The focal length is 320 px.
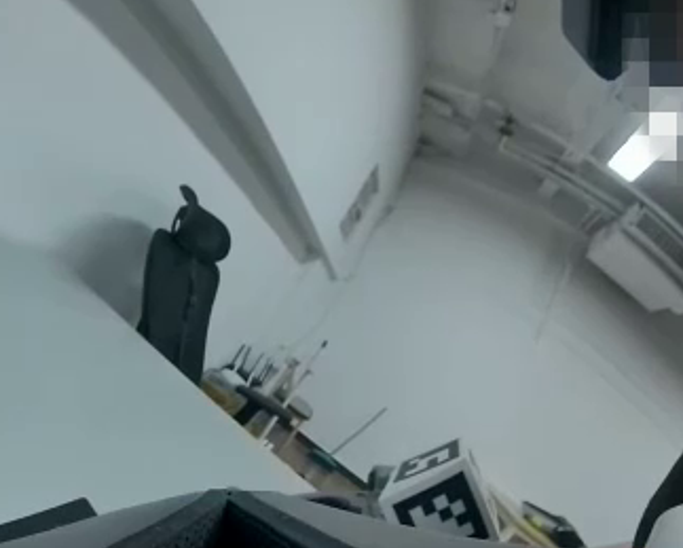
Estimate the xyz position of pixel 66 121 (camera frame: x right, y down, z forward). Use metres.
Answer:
(-0.613, -0.417, 0.566)

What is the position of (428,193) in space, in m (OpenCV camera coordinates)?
(0.846, -0.773, 3.274)

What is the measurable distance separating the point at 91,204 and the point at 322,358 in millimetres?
2438

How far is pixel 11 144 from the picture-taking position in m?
0.455

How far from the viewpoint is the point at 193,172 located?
105.5 centimetres

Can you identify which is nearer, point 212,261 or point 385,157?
point 212,261

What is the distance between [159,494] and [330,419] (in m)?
2.726

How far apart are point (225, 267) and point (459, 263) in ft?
7.318

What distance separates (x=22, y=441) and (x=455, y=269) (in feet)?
10.383

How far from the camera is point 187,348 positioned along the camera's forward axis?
35.06 inches

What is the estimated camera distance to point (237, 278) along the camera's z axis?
170.0 centimetres

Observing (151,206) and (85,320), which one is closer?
(85,320)

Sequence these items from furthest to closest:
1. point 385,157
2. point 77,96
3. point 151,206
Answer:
point 385,157 > point 151,206 > point 77,96

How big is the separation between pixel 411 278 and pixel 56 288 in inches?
111.90

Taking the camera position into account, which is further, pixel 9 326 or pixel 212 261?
pixel 212 261

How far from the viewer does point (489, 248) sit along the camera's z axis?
306.3cm

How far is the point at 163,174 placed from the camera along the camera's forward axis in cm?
93.6

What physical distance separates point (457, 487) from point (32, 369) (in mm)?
419

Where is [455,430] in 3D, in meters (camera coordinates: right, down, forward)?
(1.046, 1.270, 2.633)

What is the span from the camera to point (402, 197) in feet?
10.783

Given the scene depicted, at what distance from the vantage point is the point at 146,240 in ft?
3.222

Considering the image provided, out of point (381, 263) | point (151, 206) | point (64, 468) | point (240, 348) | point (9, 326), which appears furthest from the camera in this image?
point (381, 263)

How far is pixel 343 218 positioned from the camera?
2.316m
